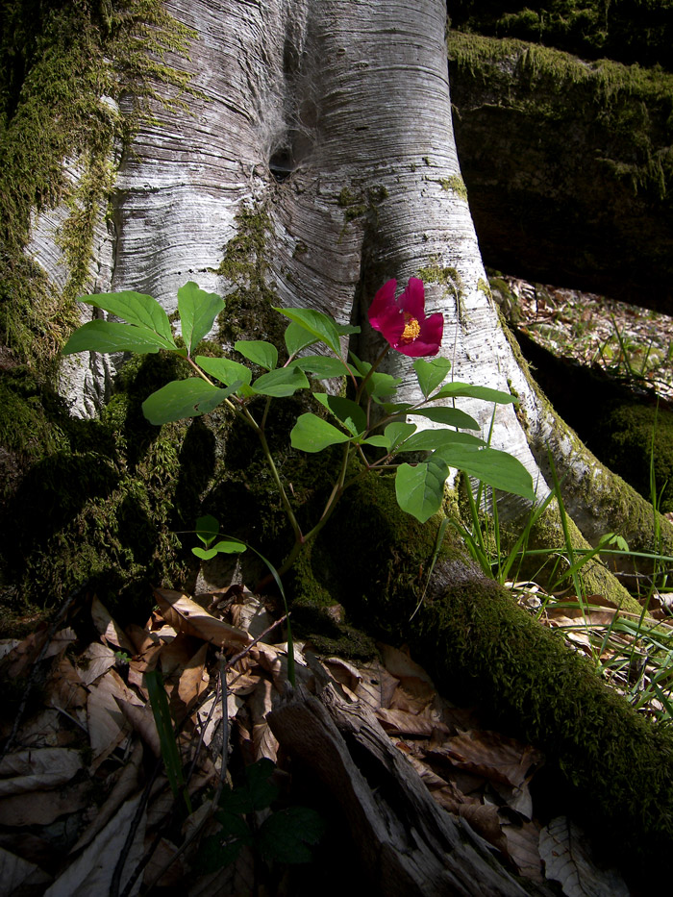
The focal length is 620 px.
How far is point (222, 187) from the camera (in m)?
0.818
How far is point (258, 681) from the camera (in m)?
0.633
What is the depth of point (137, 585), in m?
0.676
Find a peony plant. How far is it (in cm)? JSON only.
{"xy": [336, 415], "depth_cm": 63.1}
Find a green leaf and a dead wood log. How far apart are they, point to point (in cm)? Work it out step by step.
Green leaf: pixel (165, 735), depth ≈ 46.3 cm
Dead wood log: pixel (386, 804), depth ≈ 48.8 cm
Difference across the image ≈ 17.8 cm
Depth difference = 48.8 - 46.3 = 2.5 cm
Distance = sqrt(difference across the image^2 + depth difference^2) = sqrt(17.8^2 + 2.5^2) = 18.0 cm
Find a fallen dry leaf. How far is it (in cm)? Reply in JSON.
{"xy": [114, 798], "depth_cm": 50.3}
